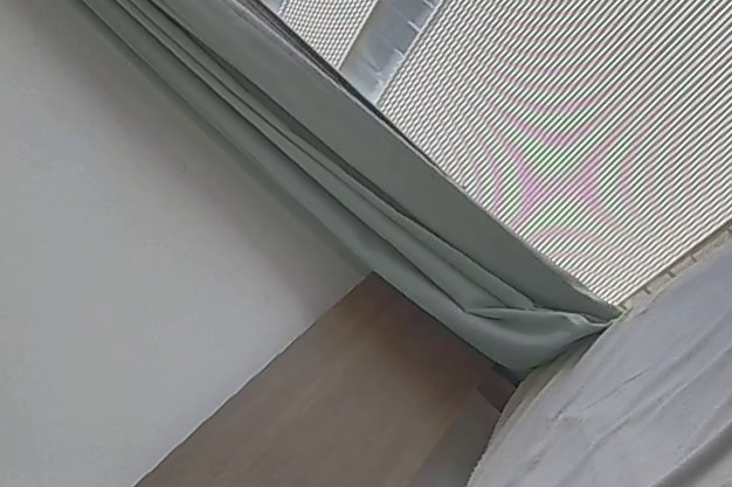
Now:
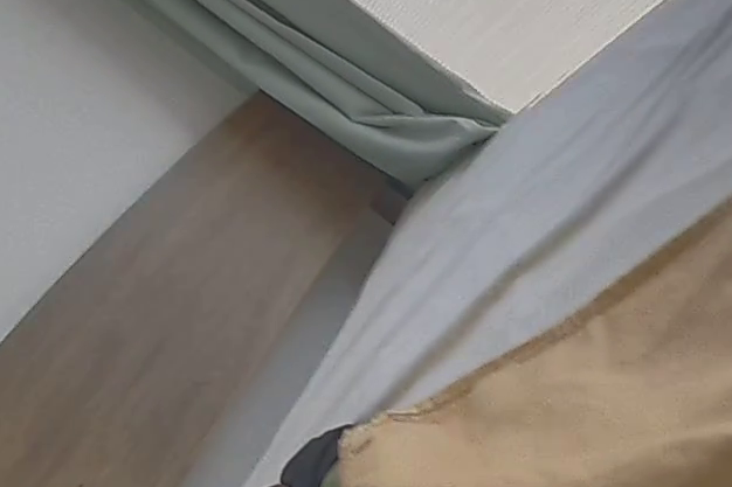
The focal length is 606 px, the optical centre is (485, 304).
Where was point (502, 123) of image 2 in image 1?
[611, 319]
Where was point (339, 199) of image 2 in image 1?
[448, 382]
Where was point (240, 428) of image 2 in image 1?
out of view
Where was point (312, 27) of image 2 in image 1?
[431, 219]
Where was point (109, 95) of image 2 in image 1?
[234, 268]
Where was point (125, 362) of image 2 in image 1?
out of view
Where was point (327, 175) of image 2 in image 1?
[437, 358]
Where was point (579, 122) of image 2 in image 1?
[695, 337]
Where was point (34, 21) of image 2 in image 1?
[166, 190]
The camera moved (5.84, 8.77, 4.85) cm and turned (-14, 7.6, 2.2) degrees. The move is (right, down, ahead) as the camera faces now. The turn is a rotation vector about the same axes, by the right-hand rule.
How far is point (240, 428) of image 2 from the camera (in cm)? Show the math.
Match in image 1: out of view, so can't triangulate
Depth by eye: about 107.2 cm
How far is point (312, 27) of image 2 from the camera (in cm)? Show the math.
Match in image 1: (431, 219)
Lens distortion: too large to triangulate
Depth by eye: about 121.6 cm
